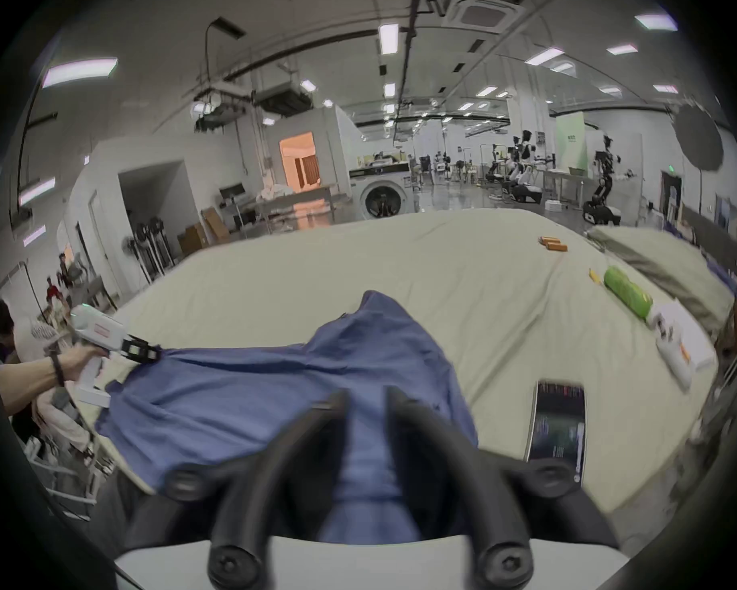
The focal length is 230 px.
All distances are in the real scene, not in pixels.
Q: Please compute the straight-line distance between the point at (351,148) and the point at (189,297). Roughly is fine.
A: The vector from the point at (351,148) to the point at (189,297) has a length of 303in.
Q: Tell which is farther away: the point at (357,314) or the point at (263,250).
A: Looking at the point at (357,314) and the point at (263,250), the one further back is the point at (263,250).
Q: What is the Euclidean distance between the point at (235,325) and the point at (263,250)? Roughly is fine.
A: The direct distance between the point at (235,325) and the point at (263,250) works out to 22in.
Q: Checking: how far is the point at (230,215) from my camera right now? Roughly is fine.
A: In camera coordinates, the point at (230,215) has a depth of 210in.
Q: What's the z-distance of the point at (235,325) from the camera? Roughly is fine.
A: From the viewpoint of this photo, the point at (235,325) is 18in away.
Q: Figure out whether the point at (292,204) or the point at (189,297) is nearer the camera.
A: Looking at the point at (189,297) and the point at (292,204), what sits nearer the lens is the point at (189,297).
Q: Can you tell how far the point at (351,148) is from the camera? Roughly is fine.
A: The point at (351,148) has a depth from the camera of 259in.
